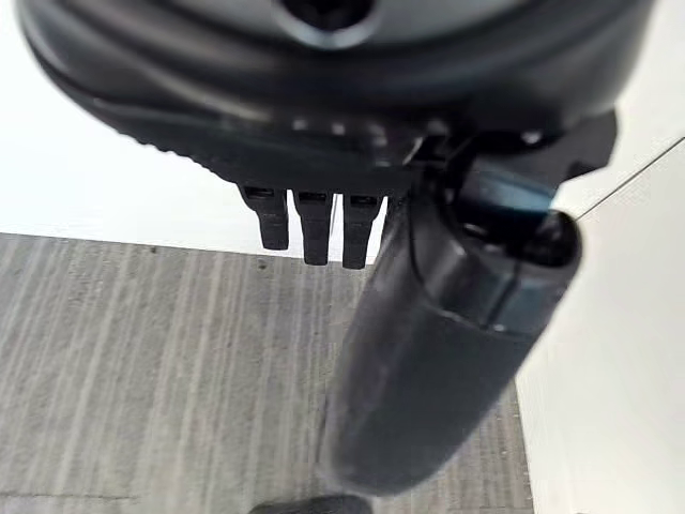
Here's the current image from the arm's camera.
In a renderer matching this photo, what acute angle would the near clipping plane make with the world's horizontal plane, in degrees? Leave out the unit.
24
